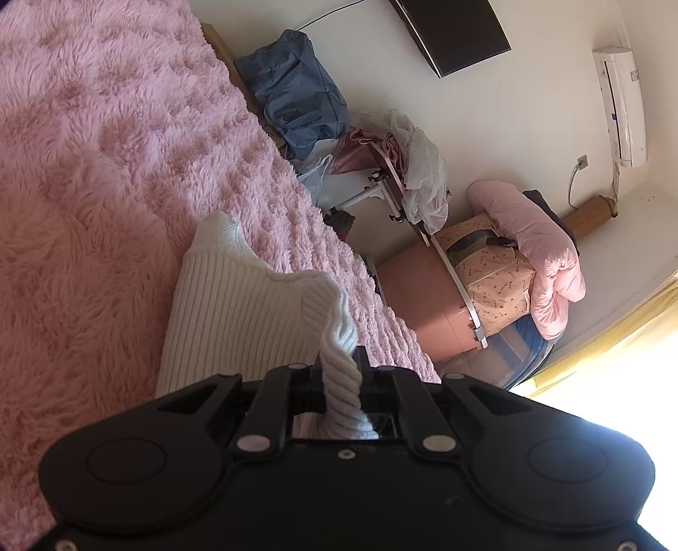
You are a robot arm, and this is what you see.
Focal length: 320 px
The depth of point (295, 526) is 0.039 m.
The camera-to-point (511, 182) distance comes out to 1.642 m.
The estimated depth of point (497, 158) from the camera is 1.548 m.
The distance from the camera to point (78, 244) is 0.139 m.
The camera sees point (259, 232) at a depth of 0.367 m.
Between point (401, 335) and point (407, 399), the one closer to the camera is point (407, 399).
